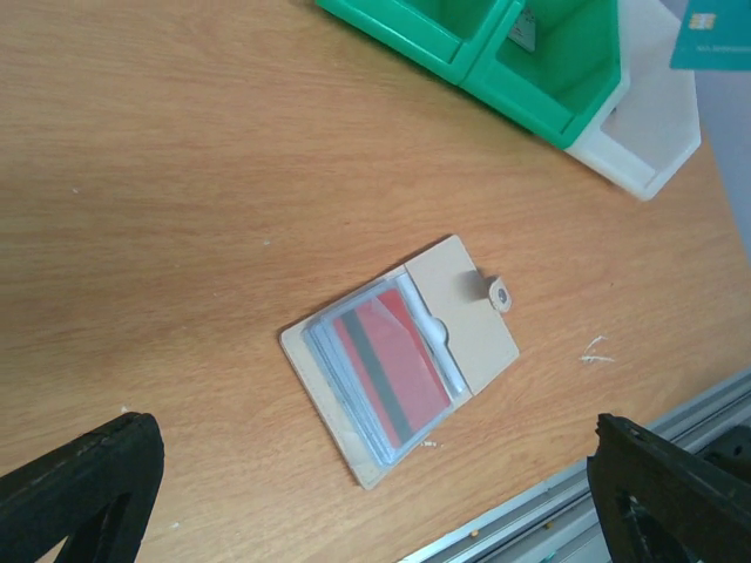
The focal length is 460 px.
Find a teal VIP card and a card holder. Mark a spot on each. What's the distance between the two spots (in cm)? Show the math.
Teal VIP card: at (716, 28), depth ≈ 25.3 cm
Card holder: at (400, 352), depth ≈ 28.8 cm
Offset in the image plane ≈ 25.3 cm
Depth offset = 28.8 − 25.3 = 3.5 cm
Straight-line distance = √(offset in the image plane² + depth offset²) = √(25.3² + 3.5²) = 25.5 cm
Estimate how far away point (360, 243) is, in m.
0.305
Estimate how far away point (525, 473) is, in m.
0.332
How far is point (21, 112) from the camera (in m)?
0.223
